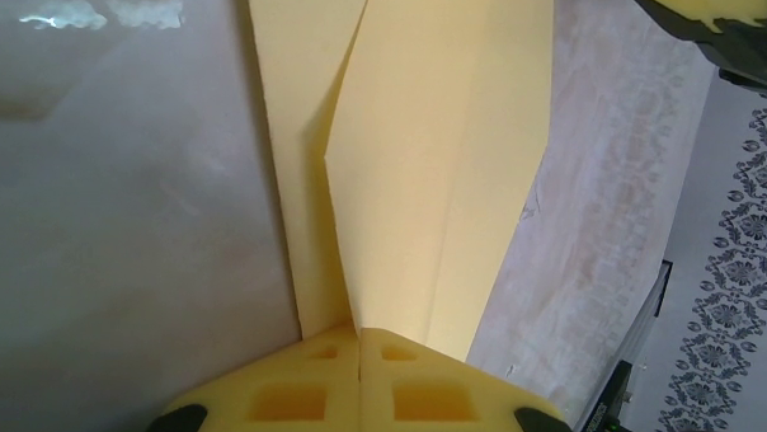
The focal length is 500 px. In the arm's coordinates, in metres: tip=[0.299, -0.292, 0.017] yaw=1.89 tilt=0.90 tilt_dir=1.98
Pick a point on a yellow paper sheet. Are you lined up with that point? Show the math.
Yellow paper sheet: at (438, 135)
Spot straight below the gripper: (344, 343)
Offset right in the image ≈ 0.028 m
Offset up in the image ≈ 0.035 m
Image right, in the arm's axes = (cos(yaw), sin(yaw)) = (cos(1.89), sin(1.89)) = (-0.314, 0.949)
Image up, in the arm's axes = (-sin(yaw), cos(yaw)) = (-0.949, -0.314)
Move = offset right × image right + offset up × image up = 0.028 × (-0.314, 0.949) + 0.035 × (-0.949, -0.314) = (-0.042, 0.016) m
Goal = tip + move = (0.299, -0.292) + (-0.042, 0.016) = (0.257, -0.276) m
Length of the move = √((-0.042)² + 0.016²) = 0.045 m
Lined up (within 0.02 m)? 0.045 ≥ 0.02, so no
